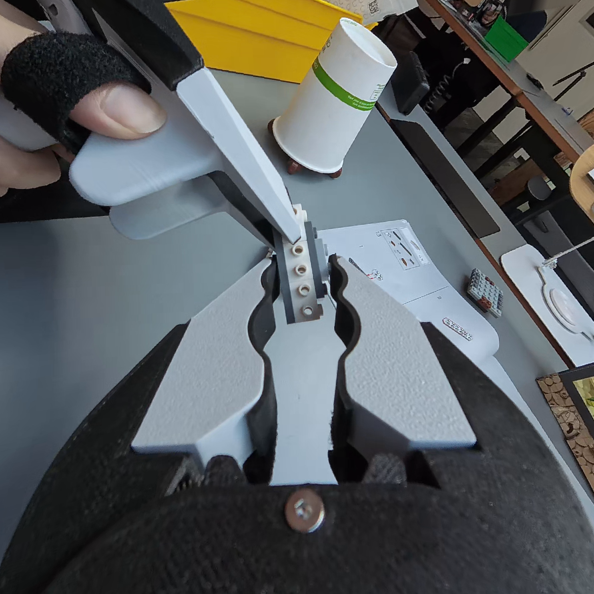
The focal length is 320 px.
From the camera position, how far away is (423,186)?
47.6cm

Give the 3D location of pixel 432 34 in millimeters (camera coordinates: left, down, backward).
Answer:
(-700, -1353, -1578)

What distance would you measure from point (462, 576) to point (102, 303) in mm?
212

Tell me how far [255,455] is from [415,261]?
27.7cm

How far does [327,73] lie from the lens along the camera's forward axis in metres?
0.274

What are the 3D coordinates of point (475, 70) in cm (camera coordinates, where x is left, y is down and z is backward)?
(-85.7, -108.9, -146.8)

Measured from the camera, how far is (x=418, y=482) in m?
0.064

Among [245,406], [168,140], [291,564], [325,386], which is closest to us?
[291,564]

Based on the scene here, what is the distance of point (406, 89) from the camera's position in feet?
1.857

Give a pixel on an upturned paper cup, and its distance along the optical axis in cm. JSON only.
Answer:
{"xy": [333, 110], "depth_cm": 28.8}

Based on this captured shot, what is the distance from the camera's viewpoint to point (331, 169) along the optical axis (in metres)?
0.347

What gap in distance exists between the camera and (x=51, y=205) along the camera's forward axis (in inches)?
8.07

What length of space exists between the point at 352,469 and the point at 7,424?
189 millimetres

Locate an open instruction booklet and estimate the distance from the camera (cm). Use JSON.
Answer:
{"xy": [404, 276], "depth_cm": 35.0}

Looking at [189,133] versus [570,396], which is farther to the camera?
[570,396]

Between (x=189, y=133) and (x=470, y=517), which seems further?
(x=189, y=133)

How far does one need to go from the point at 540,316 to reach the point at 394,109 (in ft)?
1.394

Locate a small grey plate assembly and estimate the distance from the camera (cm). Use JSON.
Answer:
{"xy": [485, 293], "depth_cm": 37.8}

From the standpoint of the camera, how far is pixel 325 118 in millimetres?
295

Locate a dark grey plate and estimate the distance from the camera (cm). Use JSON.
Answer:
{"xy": [287, 291], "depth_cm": 12.3}

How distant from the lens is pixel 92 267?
0.207 meters
